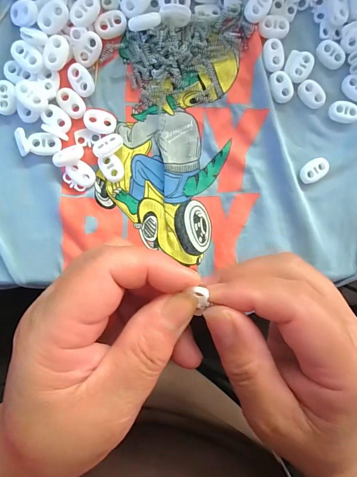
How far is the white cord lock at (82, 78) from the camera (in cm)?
21.3
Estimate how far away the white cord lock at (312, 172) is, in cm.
23.2
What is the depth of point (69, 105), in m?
0.21
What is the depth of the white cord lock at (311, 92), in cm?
22.8
